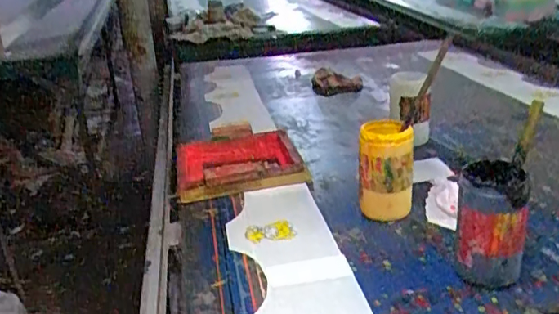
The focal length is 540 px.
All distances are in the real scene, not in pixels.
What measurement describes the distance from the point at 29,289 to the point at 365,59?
1.569 m

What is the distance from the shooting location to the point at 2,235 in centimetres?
214.6

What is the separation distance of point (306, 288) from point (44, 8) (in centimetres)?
181.4

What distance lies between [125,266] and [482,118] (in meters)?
1.407

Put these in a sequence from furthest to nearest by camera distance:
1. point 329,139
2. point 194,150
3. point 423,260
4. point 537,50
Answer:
point 537,50
point 329,139
point 194,150
point 423,260

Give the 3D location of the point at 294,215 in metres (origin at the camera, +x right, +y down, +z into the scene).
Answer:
(0.029, 0.110, 1.022)

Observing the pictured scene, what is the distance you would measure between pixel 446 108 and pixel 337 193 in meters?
0.391

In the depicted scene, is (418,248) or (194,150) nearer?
(418,248)

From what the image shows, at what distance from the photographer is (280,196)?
1105mm

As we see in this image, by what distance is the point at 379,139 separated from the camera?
0.929m

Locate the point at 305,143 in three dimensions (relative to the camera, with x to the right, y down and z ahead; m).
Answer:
(0.066, -0.034, 1.385)

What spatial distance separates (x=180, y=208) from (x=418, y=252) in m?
0.463

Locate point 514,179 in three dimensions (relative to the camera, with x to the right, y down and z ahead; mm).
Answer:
(325, 31, 750)

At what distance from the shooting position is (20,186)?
8.172 ft

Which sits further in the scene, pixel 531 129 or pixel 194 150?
pixel 194 150

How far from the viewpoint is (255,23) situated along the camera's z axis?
8.922ft

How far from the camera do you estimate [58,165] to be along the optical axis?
2562mm

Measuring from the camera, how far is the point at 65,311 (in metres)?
2.032

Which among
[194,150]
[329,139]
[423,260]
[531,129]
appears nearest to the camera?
[531,129]

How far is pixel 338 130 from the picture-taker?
1.461m

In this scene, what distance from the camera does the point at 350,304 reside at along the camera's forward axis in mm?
782

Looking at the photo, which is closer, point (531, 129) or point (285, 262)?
point (531, 129)

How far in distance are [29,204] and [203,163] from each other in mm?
1415
